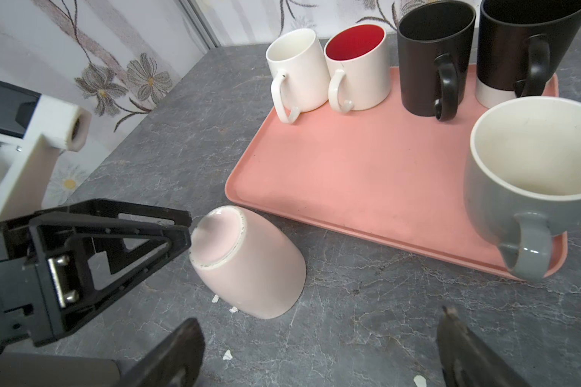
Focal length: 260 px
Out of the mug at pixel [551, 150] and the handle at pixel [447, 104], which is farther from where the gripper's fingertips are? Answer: The handle.
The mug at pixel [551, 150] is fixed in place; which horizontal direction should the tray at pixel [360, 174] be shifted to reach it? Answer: Right.
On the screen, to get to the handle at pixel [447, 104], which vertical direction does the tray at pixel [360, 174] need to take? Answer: Up.
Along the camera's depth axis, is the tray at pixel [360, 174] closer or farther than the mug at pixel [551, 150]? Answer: Farther.
